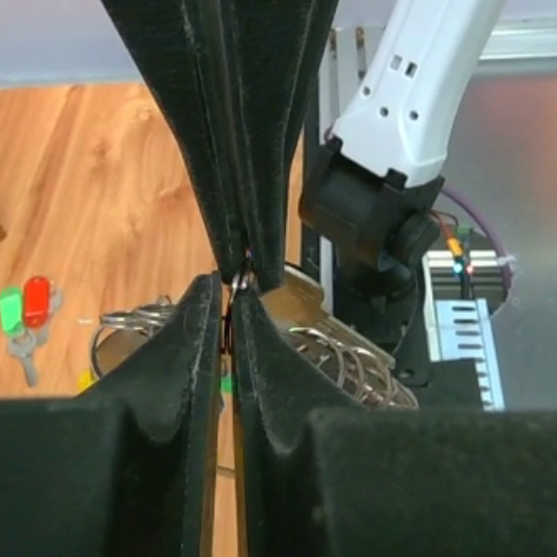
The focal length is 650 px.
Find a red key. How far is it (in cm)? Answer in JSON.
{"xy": [39, 286], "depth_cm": 56.7}
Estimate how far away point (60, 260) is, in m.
0.59
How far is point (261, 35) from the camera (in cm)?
11.0
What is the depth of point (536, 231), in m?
0.54
